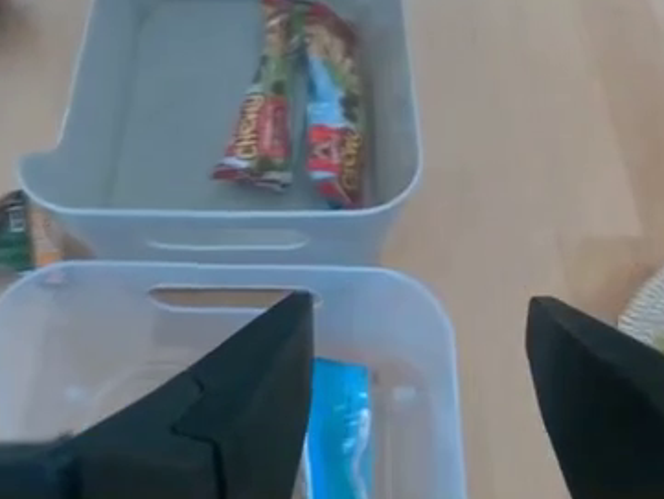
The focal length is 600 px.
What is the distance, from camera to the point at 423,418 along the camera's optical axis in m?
0.24

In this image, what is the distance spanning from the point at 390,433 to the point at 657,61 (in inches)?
10.95

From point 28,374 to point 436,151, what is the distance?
0.21 meters

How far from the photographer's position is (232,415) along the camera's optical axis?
6.6cm

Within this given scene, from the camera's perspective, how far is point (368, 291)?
210mm

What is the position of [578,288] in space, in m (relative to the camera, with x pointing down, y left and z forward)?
(0.018, -0.117, 0.277)

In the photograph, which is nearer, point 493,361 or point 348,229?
point 348,229

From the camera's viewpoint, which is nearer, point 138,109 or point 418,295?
point 418,295

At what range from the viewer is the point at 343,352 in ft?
0.83

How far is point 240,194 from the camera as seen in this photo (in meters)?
0.29

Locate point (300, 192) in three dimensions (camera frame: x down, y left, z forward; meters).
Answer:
(-0.027, 0.014, 0.289)

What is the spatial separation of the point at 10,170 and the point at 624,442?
0.30 meters

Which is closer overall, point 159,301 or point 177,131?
point 159,301

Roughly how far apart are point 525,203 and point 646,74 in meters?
0.13

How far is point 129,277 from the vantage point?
0.21 m

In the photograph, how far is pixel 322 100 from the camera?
0.936ft

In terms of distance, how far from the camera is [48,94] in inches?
12.35
